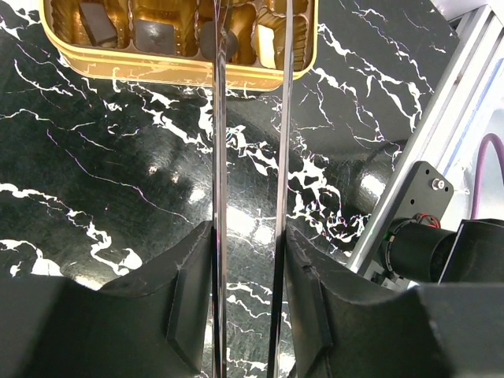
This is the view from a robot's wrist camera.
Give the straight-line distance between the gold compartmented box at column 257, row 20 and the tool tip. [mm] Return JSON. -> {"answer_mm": 170}
